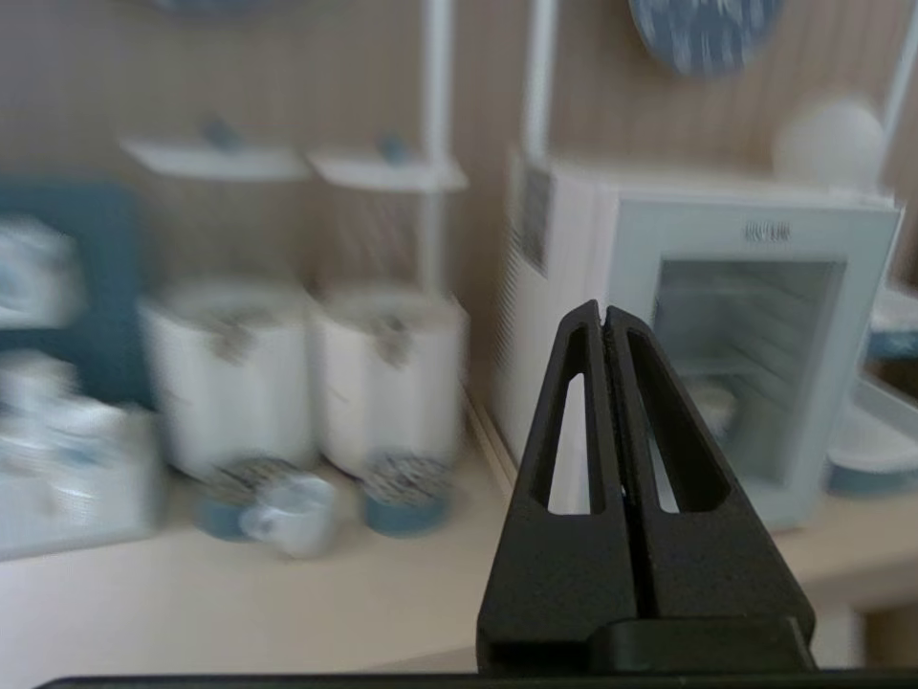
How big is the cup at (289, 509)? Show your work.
Real span ≈ 9.7 cm
Edge pixels: (259, 495), (334, 531)
Apparent span = sqrt((334 - 259)^2 + (531 - 495)^2) = 83 px
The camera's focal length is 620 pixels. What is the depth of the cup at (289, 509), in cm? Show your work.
Distance = focal length * real span / apparent span = 620 * 9.7 / 83 = 72.5 cm
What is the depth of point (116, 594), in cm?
66.2
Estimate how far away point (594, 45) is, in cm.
104.1
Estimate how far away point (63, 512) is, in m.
0.697
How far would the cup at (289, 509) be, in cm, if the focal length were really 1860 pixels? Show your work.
Distance = focal length * real span / apparent span = 1860 * 9.7 / 83 = 217.4 cm
